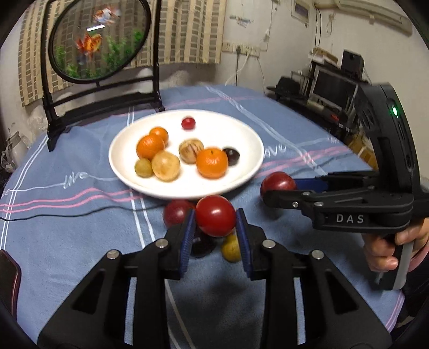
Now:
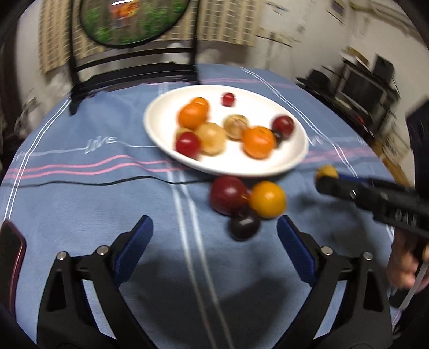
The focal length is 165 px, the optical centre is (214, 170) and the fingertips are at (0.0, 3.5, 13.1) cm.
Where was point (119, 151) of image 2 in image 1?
[89, 184]
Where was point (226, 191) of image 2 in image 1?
[176, 214]
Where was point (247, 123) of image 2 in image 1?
[200, 146]
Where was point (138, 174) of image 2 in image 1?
[106, 205]
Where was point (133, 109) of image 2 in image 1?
[102, 143]
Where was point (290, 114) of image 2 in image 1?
[249, 128]
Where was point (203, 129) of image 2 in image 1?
[155, 158]
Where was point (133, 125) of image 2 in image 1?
[102, 159]
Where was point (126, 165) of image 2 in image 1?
[96, 198]
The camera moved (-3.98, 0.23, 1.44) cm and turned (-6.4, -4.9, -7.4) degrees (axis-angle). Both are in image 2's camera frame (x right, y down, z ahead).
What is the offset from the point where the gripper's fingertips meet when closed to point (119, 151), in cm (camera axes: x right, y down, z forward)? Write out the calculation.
Same point in image 1: (89, 184)
Lens distortion: too large to triangulate
Depth by eye: about 18.9 cm
Right of the camera: about -12.5 cm
Down from the camera: about -2.5 cm
Offset = (right, down, depth) - fingertips = (-12.5, -2.5, 18.9) - (0.0, 3.5, 13.1) = (-12.5, -6.0, 5.8) cm
Between the fingers? no
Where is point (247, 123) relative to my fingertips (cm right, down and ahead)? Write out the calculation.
Same point in image 1: (200, 146)
Lens distortion: small
Without the rotation = (200, 146) rotated by (6.4, 4.9, 7.4) degrees = (218, 126)
Shift in x = 218 - 247 = -29 px
Pixels from centre = 218 - 214 = 4 px
Depth = (focal length * move right - pixels from centre * move ahead) / shift = (165 * (-3.98) - 4 * 1.44) / (-29) = (-656.7 - 5.76) / (-29) = -662.46 / (-29) = 22.8 cm
Right of the camera: about 4.7 cm
Down from the camera: about -6.8 cm
Offset = (right, down, depth) - fingertips = (4.7, -6.8, 22.8) - (0.0, 3.5, 13.1) = (4.7, -10.3, 9.7) cm
Between the fingers? no
